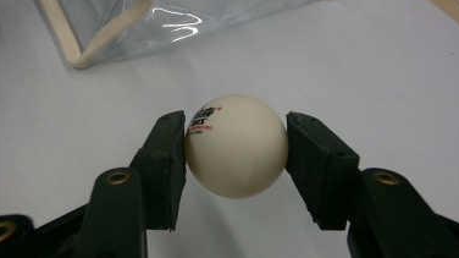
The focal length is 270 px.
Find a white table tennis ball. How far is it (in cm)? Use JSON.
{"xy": [237, 141], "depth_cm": 8.0}
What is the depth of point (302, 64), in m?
0.21
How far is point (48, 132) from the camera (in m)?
0.15
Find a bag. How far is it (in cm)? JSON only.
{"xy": [198, 4], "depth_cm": 23.1}
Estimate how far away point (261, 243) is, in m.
0.14
